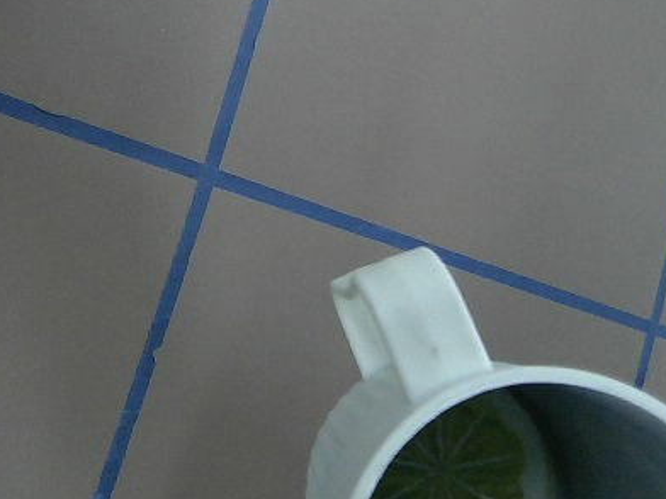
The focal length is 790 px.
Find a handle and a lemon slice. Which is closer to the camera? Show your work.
Handle: pixel (405, 316), depth ≈ 17.8 cm
Lemon slice: pixel (466, 491), depth ≈ 21.5 cm
Depths: 17.8 < 21.5
Answer: handle
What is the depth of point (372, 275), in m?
0.185
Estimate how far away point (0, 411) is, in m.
0.402
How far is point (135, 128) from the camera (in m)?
0.430
